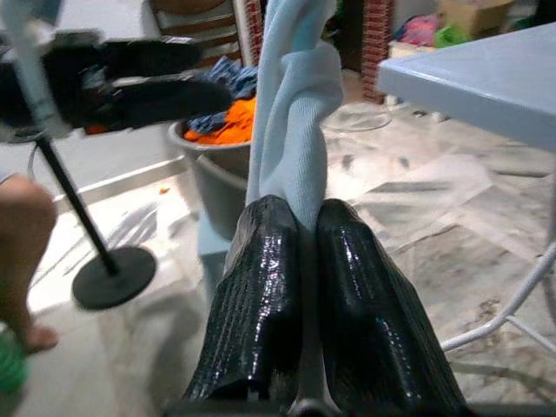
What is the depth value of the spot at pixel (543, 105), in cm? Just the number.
39.3
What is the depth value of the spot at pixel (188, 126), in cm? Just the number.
92.8
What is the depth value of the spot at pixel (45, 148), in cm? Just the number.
102.2
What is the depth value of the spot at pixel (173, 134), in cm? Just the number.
88.3
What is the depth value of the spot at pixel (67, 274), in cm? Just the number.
133.6
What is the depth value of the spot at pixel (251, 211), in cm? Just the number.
8.4
